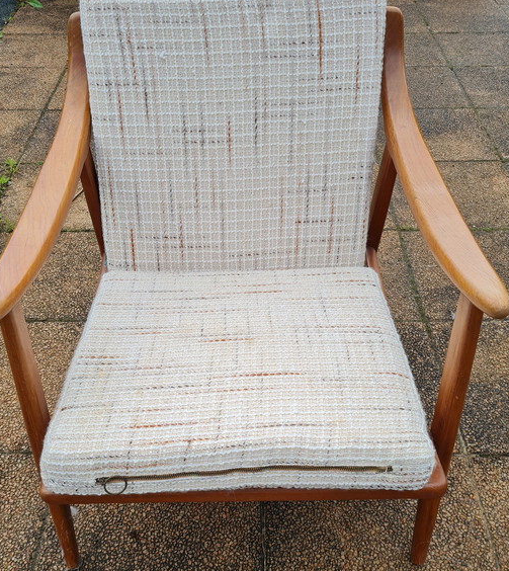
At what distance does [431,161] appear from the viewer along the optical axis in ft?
4.52

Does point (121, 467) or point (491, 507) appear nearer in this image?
point (121, 467)

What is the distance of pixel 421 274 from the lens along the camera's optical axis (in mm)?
2287

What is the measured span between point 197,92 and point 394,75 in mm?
482

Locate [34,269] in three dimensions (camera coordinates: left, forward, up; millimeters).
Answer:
(416, 1143, 30)

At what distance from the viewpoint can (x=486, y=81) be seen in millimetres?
3501

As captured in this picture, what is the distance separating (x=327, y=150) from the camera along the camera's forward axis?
1.52m

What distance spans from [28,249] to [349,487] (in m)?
0.77

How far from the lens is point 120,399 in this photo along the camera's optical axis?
1204mm

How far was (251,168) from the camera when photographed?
1531 millimetres

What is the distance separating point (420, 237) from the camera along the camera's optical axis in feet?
8.06

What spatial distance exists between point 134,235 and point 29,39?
308 centimetres

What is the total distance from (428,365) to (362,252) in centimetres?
54

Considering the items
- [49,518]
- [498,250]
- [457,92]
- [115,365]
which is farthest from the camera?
[457,92]

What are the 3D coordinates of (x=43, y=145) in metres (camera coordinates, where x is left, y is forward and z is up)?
(1.04, 2.97, 0.69)

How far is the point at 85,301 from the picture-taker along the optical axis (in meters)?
2.18

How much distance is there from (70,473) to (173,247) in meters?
0.65

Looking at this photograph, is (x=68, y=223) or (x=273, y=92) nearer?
(x=273, y=92)

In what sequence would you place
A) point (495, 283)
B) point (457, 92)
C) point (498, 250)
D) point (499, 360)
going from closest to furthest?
1. point (495, 283)
2. point (499, 360)
3. point (498, 250)
4. point (457, 92)

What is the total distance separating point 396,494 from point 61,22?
4.10 m

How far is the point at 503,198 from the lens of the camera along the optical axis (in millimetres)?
2638

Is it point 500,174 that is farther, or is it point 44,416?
point 500,174

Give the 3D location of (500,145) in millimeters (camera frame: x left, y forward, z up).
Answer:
(-1199, 2976, 684)
